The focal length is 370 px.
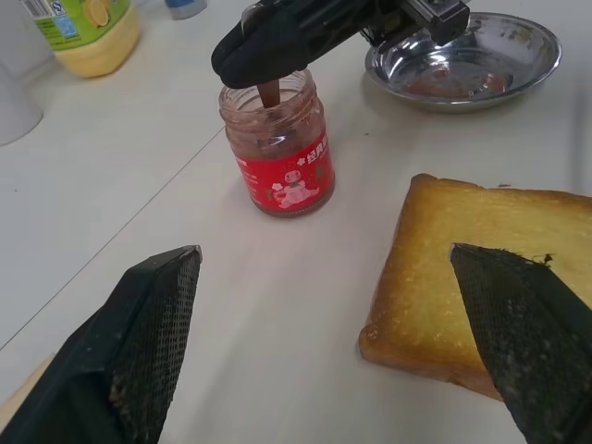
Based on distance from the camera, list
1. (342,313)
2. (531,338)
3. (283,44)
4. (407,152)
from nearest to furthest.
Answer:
(531,338) < (283,44) < (342,313) < (407,152)

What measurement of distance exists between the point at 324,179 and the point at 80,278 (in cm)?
17.2

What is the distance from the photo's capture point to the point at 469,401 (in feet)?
0.499

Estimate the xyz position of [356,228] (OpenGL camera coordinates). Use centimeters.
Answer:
(3.7, -0.1, -22.2)

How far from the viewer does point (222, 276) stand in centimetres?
21.8

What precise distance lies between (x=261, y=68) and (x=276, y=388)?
146 millimetres

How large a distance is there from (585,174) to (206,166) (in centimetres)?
25.7

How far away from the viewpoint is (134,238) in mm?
255

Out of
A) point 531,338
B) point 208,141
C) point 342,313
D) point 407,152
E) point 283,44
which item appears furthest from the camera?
point 208,141

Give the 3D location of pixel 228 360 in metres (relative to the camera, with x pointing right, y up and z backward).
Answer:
(-0.033, -0.067, -0.183)

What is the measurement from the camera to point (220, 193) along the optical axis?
267 mm

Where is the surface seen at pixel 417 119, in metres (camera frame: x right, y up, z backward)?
(0.094, 0.082, -0.278)

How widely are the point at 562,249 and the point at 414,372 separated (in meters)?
0.086

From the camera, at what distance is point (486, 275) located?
0.085 meters

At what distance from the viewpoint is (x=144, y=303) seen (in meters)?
0.067

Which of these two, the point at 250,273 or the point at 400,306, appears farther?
the point at 250,273

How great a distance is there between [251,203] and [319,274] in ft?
0.256

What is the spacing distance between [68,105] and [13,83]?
0.174 ft

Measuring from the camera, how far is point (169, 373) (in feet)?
0.255

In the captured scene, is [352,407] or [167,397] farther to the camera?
[352,407]

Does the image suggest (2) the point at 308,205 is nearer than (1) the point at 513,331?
No

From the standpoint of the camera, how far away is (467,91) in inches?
11.07

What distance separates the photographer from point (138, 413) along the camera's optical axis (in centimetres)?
6.4
